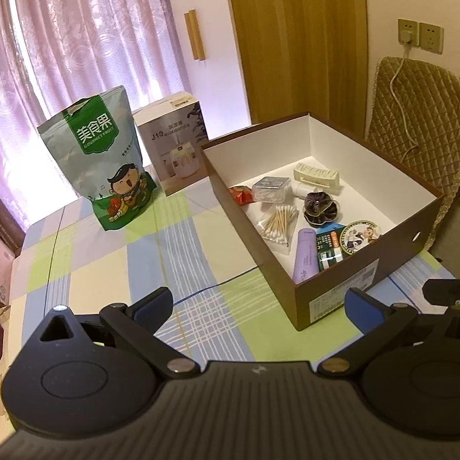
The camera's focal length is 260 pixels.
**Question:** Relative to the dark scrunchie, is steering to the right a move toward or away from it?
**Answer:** toward

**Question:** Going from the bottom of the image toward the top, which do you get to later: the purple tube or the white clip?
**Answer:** the white clip

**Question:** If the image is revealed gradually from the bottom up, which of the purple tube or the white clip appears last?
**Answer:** the white clip

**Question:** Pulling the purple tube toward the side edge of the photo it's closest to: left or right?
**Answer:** right

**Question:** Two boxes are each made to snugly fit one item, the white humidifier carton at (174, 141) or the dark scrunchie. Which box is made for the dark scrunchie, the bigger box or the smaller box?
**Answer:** the smaller box

